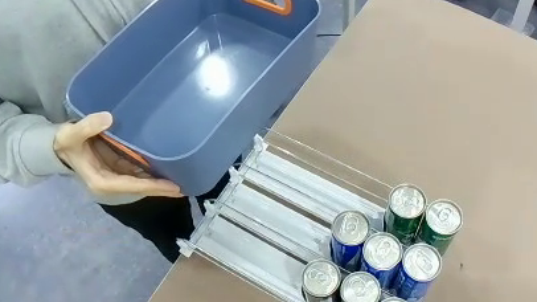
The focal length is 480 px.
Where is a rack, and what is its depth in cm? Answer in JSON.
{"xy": [266, 225], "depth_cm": 77.8}
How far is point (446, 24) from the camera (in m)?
0.951
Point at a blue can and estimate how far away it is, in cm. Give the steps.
Pixel: (422, 258)
Opposite edges: (402, 263), (431, 281)
Span in the image = √((431 - 402)² + (281 - 263)²) = 34 px
Physical span ≈ 4.5 cm
Depth = focal length × physical span / span in the image = 480 × 4.5 / 34 = 63.5 cm
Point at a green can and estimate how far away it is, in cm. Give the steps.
Pixel: (442, 216)
Opposite edges: (424, 213), (455, 233)
Span in the image = √((455 - 424)² + (233 - 213)²) = 37 px
Physical span ≈ 5.0 cm
Depth = focal length × physical span / span in the image = 480 × 5.0 / 37 = 64.9 cm
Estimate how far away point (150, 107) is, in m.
0.593
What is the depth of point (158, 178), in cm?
52.9
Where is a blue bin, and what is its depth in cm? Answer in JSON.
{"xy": [210, 60], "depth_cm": 62.5}
